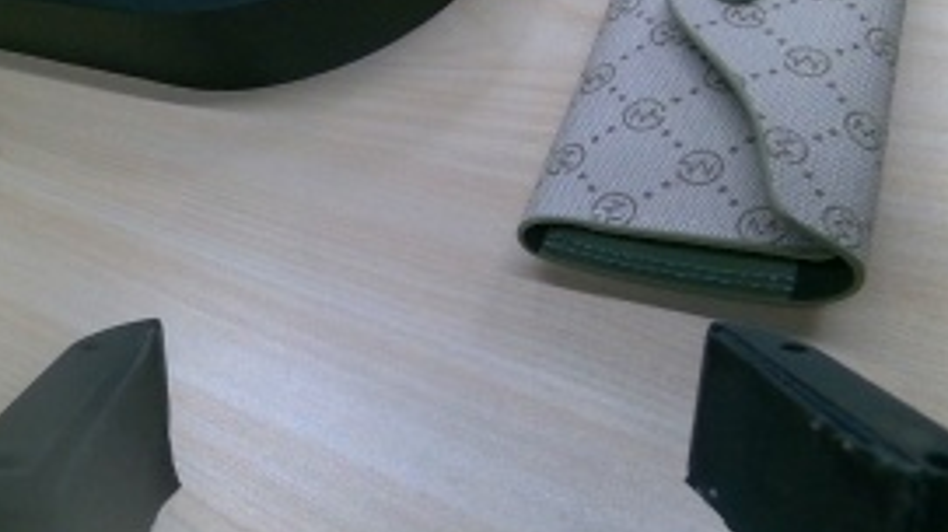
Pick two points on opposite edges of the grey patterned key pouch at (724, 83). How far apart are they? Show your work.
Physical span ≈ 6.0 cm
Edges: (589, 64), (887, 107)
Apparent span = √((887 − 589)² + (107 − 64)²) = 301 px
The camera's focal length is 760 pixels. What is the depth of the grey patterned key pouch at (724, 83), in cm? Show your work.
Depth = focal length × physical span / apparent span = 760 × 6.0 / 301 = 15.1 cm
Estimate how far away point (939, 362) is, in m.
0.139
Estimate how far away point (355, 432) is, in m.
0.163
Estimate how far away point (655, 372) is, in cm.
15.3
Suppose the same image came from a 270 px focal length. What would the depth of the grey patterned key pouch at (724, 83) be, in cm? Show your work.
Depth = focal length × physical span / apparent span = 270 × 6.0 / 301 = 5.4 cm
